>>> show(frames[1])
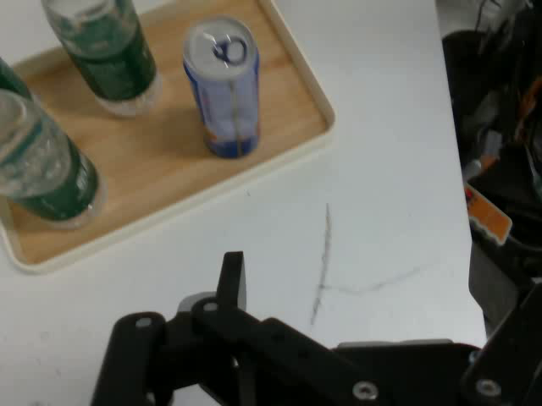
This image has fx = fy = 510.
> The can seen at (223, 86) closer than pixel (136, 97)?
yes
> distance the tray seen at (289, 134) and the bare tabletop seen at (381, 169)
0.092 metres
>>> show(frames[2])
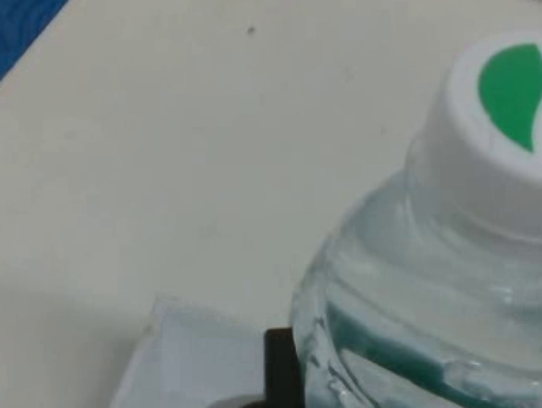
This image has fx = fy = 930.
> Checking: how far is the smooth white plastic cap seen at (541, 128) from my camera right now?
0.134 metres
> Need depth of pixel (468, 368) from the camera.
0.152 metres
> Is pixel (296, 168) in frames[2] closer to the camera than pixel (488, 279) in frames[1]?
no
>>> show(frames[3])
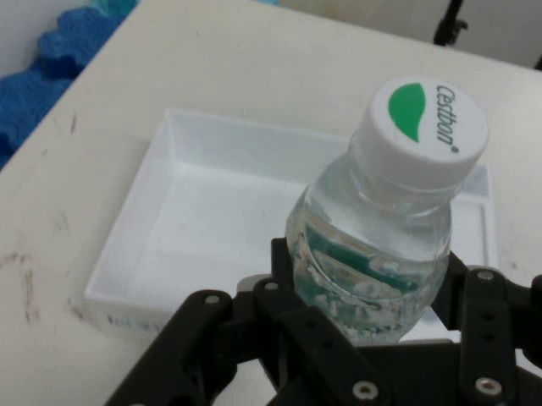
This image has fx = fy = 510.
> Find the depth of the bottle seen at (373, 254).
0.150 metres
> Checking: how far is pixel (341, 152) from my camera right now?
0.478 metres
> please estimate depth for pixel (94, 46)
0.710 metres
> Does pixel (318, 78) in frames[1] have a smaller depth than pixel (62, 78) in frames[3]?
yes
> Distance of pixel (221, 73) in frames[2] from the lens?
0.496 metres
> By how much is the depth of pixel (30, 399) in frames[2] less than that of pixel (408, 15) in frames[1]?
0.145 metres
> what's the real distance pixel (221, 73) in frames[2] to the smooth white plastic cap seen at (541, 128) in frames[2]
0.372 metres
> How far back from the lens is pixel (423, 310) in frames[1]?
0.435 metres
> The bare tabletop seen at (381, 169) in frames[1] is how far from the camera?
0.475 metres
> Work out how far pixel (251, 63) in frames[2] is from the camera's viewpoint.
0.501 metres
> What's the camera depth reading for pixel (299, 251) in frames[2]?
0.434 metres
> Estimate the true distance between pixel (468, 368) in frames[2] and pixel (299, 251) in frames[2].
0.283 metres
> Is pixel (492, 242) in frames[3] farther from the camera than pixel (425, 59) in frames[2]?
no
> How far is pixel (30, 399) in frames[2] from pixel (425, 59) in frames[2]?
0.271 metres
